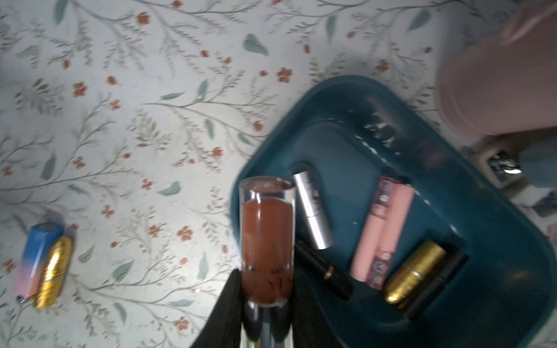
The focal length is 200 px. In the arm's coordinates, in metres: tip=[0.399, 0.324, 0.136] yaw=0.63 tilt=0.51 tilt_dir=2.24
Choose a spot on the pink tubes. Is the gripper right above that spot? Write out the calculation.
Pink tubes: pixel (385, 233)
Going straight down, the gripper lands at: (271, 282)
Offset right in the image ≈ 0.114 m
Offset up in the image ≈ -0.004 m
Image right, in the arm's axes = (cos(yaw), sin(yaw)) = (cos(0.63), sin(0.63)) = (0.808, 0.589)
Image up, in the arm's axes = (-sin(yaw), cos(yaw)) = (-0.589, 0.808)
Move = offset right * image right + offset up * image up = 0.114 * (0.808, 0.589) + (-0.004) * (-0.589, 0.808) = (0.094, 0.064) m
New position = tip + move = (0.399, 0.324) + (0.094, 0.064) = (0.493, 0.388) m
Length of the move = sqrt(0.094^2 + 0.064^2) = 0.114 m
Lined up (within 0.02 m)? 0.114 >= 0.02, so no
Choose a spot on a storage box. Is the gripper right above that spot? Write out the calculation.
Storage box: pixel (497, 240)
Going straight down, the gripper lands at: (271, 282)
Offset right in the image ≈ 0.203 m
Offset up in the image ≈ -0.003 m
Image right, in the arm's axes = (cos(yaw), sin(yaw)) = (cos(0.63), sin(0.63)) = (0.808, 0.589)
Image up, in the arm's axes = (-sin(yaw), cos(yaw)) = (-0.589, 0.808)
Move = offset right * image right + offset up * image up = 0.203 * (0.808, 0.589) + (-0.003) * (-0.589, 0.808) = (0.166, 0.117) m
New position = tip + move = (0.399, 0.324) + (0.166, 0.117) = (0.565, 0.441) m
Length of the move = sqrt(0.166^2 + 0.117^2) = 0.203 m
Lined up (within 0.02 m)? 0.203 >= 0.02, so no
